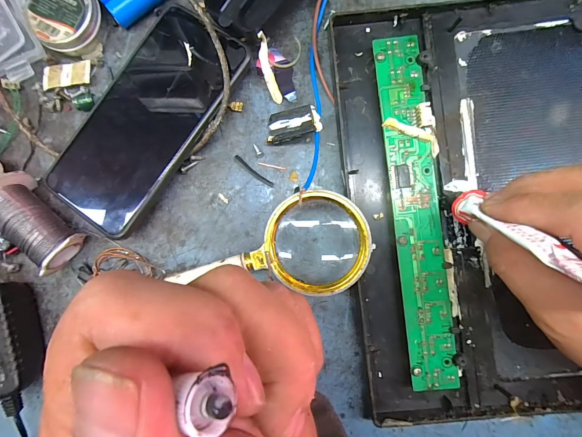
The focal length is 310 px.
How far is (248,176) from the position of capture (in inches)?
8.97

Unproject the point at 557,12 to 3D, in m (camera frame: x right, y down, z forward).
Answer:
(0.187, -0.145, 0.222)

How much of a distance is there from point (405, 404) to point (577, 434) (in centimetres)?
11.9

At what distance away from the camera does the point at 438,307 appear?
211 mm

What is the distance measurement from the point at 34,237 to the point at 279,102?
0.189 m

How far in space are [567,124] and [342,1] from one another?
0.600ft

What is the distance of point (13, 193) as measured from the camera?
0.200m

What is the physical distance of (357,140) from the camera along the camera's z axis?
22.3 centimetres

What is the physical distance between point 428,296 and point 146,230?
0.204 meters

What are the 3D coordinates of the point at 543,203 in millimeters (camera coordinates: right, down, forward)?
(121, -8, 153)

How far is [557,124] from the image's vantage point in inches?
8.81

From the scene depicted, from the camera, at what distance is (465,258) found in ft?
0.714

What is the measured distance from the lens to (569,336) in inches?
6.28

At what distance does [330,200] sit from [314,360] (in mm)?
126

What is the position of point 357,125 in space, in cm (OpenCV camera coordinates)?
(4.7, -6.7, 22.3)

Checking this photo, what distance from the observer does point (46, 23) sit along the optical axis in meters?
0.207

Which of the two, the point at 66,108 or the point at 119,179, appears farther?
the point at 66,108

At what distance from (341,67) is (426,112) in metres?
0.068

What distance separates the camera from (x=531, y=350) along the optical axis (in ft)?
0.718
